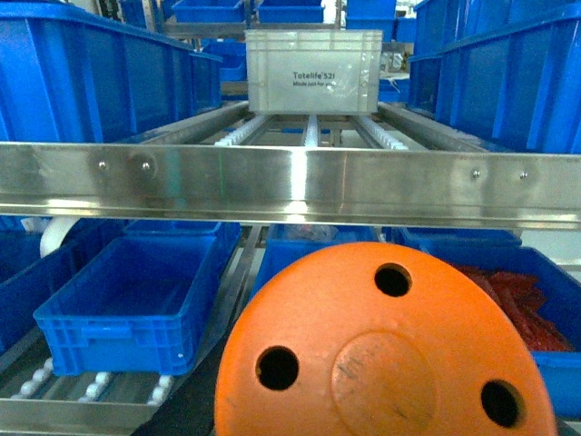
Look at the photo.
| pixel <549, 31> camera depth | 42.4 centimetres |
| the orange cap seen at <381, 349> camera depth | 7.5 centimetres |
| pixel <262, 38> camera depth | 98.1 centimetres |
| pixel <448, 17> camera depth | 89.1 centimetres |
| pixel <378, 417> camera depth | 6.9 centimetres |
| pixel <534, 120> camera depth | 44.6 centimetres |
